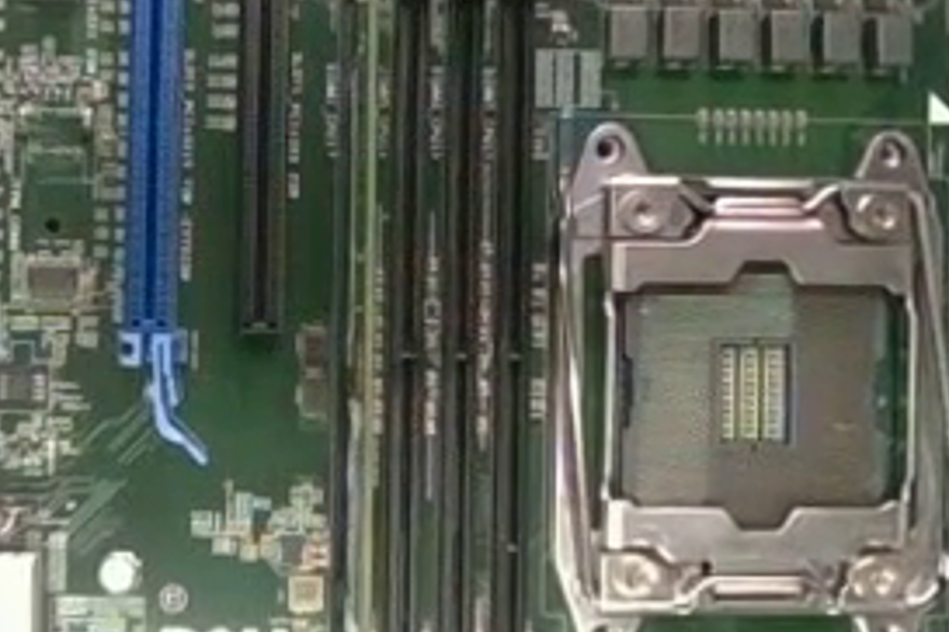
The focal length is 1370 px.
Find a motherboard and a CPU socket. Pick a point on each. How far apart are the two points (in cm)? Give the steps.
Motherboard: pixel (276, 185), depth ~ 26.4 cm
CPU socket: pixel (756, 435), depth ~ 26.4 cm
Offset across the image ~ 10.4 cm
Depth offset = 26.4 - 26.4 = 0.0 cm
Straight-line distance = sqrt(offset across the image**2 + depth offset**2) = sqrt(10.4**2 + 0.0**2) = 10.4 cm
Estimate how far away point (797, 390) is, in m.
0.264
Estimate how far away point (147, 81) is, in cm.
25.9
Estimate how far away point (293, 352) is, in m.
0.264
